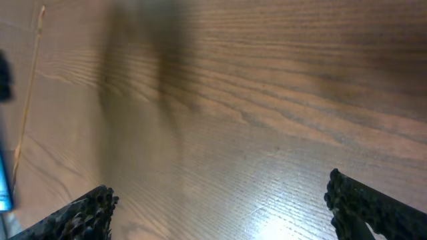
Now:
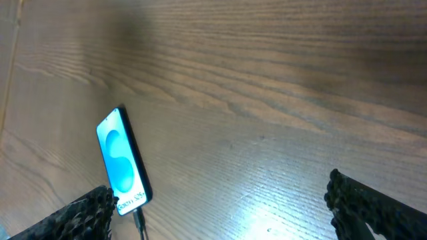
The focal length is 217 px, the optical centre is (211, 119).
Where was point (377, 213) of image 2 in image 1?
on the gripper
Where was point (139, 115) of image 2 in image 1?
[152, 123]
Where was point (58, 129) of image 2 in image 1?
[74, 134]
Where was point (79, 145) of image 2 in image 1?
[93, 150]
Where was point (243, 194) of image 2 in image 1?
[257, 206]
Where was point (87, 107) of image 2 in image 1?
[102, 113]
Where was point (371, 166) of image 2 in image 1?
[396, 183]
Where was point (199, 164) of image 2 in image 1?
[212, 174]
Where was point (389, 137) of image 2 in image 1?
[417, 153]
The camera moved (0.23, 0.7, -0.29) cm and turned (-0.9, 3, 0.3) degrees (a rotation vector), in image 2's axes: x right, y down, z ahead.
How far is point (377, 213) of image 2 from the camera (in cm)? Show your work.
Same point in image 1: it moves with the camera, so can't triangulate
Estimated depth ≈ 6.5 cm
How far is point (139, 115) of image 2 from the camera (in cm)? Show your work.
Same point in image 1: (152, 123)
Lens distortion: small
Corrected for the turn = (152, 123) rotated by (0.9, -3, -0.3) degrees = (140, 120)
Disparity in y = 120 - 115 = 5 px, too small to triangulate
Estimated depth ≈ 32.7 cm
